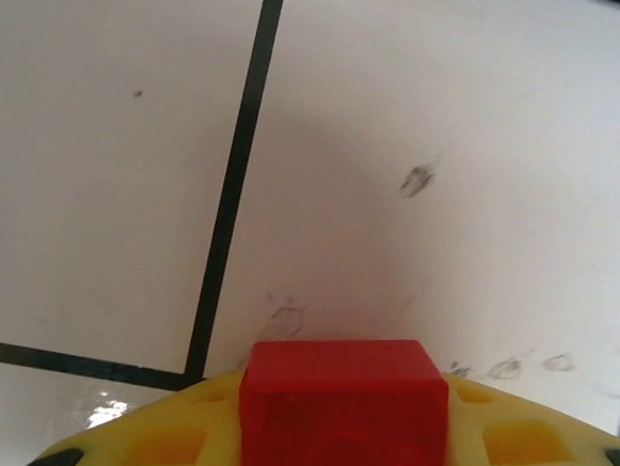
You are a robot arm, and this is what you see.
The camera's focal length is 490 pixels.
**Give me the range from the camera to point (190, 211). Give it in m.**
Close to 0.098 meters.

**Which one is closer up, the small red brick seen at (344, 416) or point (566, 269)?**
The small red brick seen at (344, 416), by the look of it.

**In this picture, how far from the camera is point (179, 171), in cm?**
It's roughly 9.7 centimeters from the lens.

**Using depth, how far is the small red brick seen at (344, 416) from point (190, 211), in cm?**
I'd say 5.0 centimeters.

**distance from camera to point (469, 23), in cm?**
Point (469, 23) sits about 9.9 centimeters away.

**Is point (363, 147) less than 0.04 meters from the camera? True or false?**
False

